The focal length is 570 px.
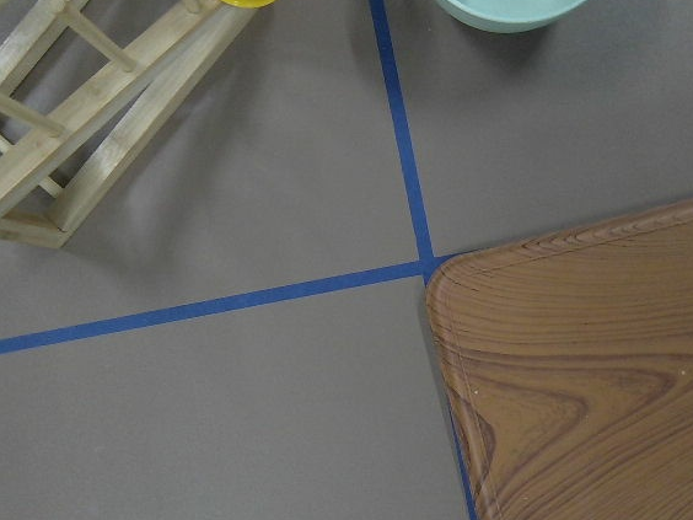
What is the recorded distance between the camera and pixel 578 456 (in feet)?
1.224

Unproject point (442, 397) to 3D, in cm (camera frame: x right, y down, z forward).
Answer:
(6.6, 9.5, 39.2)

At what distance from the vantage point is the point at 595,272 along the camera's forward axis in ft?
1.242

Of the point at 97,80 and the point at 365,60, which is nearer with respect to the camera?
the point at 97,80

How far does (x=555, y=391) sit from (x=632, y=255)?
0.104 meters

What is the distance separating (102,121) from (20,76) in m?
0.123

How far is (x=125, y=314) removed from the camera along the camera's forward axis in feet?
1.343

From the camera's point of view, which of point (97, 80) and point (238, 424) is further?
point (238, 424)

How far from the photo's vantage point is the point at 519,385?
378mm

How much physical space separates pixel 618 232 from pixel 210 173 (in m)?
0.284

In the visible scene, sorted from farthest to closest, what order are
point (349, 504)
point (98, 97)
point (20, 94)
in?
point (20, 94) → point (349, 504) → point (98, 97)

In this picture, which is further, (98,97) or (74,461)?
(74,461)

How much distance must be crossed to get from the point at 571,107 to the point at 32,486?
0.465 m

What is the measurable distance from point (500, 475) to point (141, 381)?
256 mm

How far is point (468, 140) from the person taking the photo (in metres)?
0.401

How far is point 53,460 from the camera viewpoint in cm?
40.6

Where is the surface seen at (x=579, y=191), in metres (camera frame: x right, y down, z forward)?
(0.161, -0.048, 0.394)

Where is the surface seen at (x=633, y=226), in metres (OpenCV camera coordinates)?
(0.191, -0.022, 0.379)

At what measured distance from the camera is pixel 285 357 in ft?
1.315

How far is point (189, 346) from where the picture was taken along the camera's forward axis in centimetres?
40.5

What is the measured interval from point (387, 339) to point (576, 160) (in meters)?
0.181

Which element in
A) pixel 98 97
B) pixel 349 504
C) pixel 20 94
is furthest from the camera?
pixel 20 94

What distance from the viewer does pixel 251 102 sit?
0.412 metres
